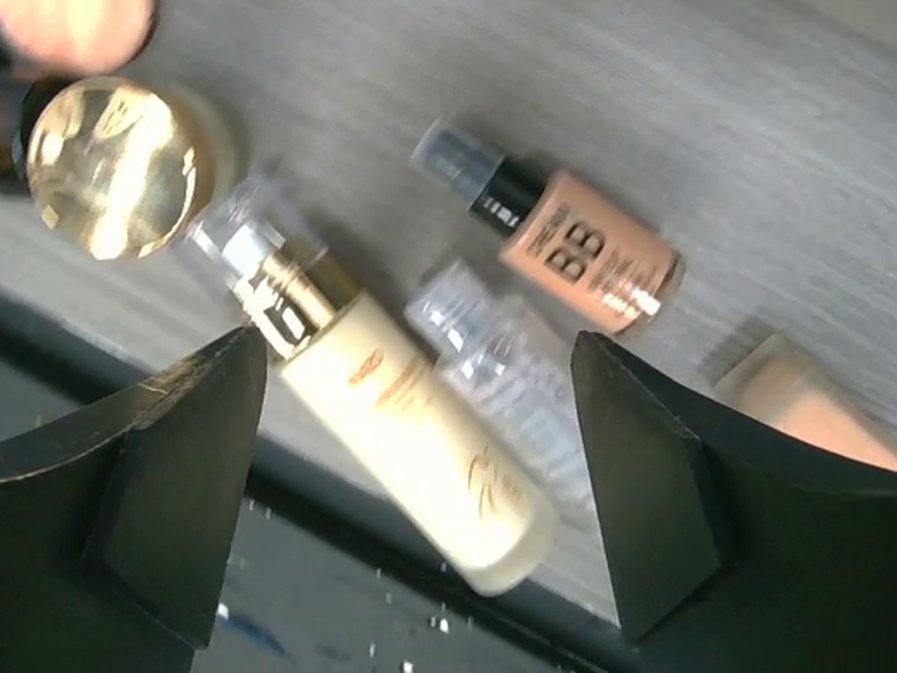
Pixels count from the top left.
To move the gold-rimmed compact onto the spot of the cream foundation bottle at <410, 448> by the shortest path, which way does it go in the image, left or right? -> right
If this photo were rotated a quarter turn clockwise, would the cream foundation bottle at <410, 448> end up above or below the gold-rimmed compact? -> below
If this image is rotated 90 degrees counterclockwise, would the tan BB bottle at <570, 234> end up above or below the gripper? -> above
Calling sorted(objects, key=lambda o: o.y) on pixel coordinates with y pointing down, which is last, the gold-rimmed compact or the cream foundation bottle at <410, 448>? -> the cream foundation bottle
